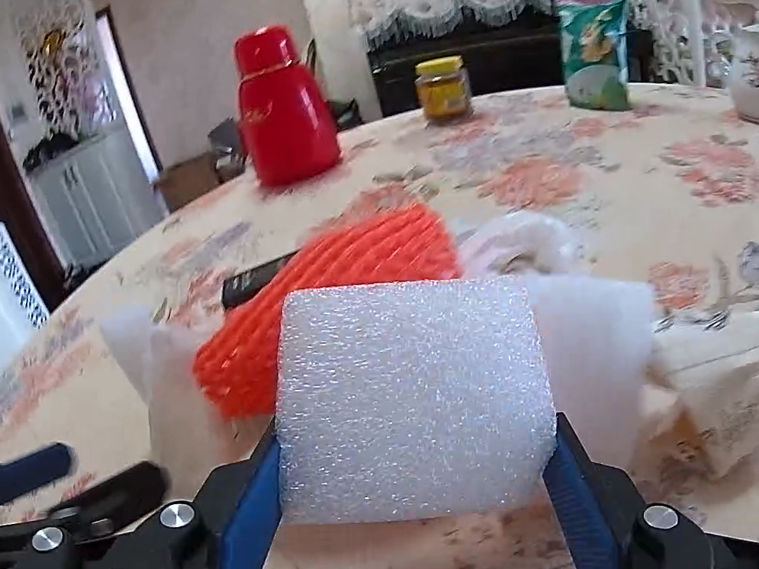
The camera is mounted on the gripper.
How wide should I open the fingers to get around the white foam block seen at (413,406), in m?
about 0.070 meters
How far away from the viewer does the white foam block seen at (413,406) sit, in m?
about 0.116 meters
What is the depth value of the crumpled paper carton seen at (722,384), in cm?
about 14.7 centimeters
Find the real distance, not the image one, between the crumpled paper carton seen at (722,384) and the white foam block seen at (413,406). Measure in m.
about 0.117 meters
